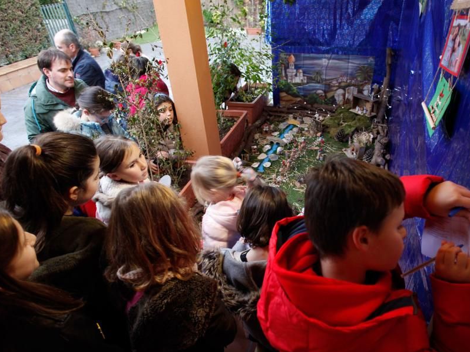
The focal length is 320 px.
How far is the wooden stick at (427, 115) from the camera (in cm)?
171.2
